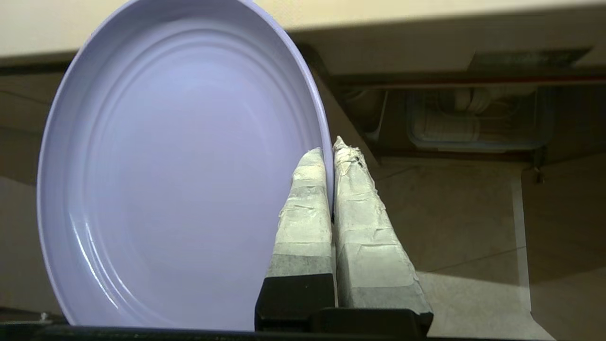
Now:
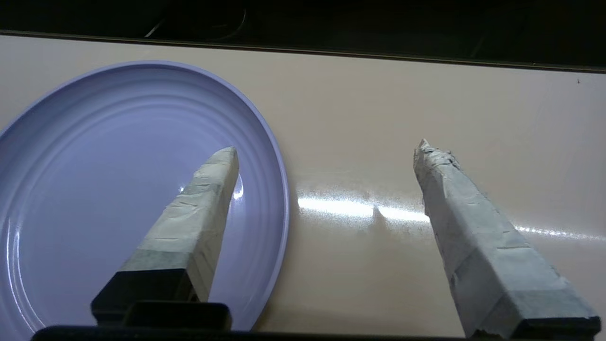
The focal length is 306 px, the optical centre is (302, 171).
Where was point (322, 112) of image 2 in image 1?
out of view
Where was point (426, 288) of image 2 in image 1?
out of view
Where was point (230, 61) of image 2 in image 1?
out of view
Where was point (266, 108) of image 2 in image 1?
out of view
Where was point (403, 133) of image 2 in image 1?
out of view
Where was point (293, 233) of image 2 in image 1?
out of view
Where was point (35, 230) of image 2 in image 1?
out of view
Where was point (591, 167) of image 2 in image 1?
out of view
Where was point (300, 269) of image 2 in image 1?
out of view
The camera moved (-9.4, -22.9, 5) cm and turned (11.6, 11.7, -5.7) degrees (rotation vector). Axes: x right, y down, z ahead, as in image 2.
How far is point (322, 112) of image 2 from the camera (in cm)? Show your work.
Match in image 1: out of view, so can't triangulate
Depth ≈ 20.6 cm
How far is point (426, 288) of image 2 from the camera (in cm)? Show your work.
Match in image 1: out of view, so can't triangulate
Depth ≈ 16.9 cm
